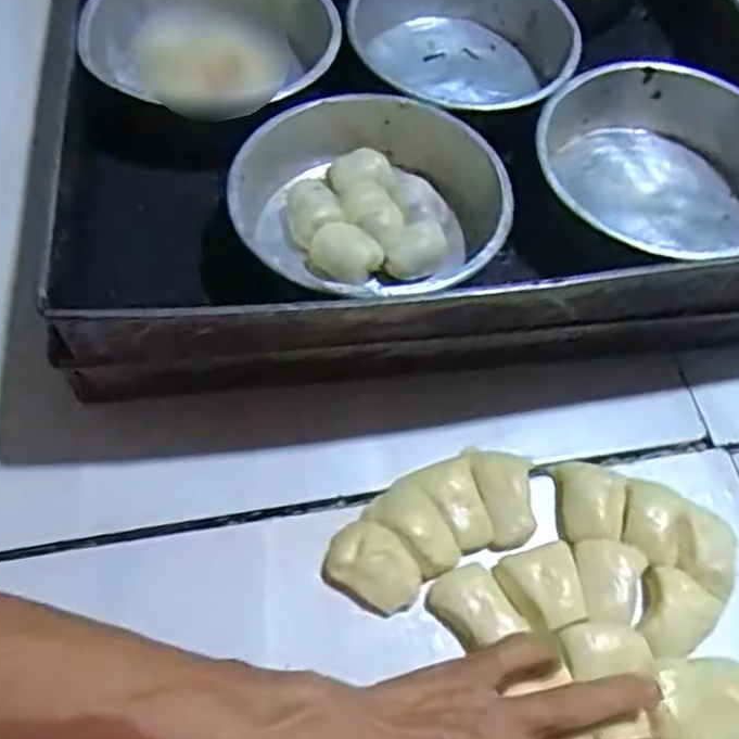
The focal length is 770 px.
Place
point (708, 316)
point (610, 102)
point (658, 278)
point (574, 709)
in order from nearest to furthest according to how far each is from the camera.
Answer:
point (574, 709)
point (658, 278)
point (708, 316)
point (610, 102)

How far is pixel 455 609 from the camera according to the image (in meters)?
0.426

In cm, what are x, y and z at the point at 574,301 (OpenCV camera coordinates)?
(11.2, -3.8, 41.8)

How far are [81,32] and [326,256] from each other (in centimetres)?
21.2

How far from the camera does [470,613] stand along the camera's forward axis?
425 millimetres

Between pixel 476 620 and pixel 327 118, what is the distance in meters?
0.300

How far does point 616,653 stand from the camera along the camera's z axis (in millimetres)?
411

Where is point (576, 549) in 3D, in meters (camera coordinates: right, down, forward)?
(0.114, 0.097, 0.437)

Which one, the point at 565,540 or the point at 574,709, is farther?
the point at 565,540

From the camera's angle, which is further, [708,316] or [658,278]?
[708,316]

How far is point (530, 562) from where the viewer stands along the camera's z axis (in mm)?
432

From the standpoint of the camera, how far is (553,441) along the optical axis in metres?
0.479

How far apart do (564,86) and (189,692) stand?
15.47 inches

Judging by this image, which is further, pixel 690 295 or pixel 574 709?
pixel 690 295

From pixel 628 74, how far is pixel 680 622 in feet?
1.117

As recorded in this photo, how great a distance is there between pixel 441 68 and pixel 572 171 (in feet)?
0.420

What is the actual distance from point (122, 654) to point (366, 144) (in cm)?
31.5

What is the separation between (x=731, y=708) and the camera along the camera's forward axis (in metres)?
0.403

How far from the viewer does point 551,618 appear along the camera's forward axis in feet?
1.377

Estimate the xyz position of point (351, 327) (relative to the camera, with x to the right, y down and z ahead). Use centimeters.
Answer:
(-0.9, -2.4, 40.4)

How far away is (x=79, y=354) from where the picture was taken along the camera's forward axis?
1.304ft

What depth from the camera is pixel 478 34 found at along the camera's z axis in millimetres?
564

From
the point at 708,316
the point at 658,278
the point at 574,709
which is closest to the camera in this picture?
the point at 574,709
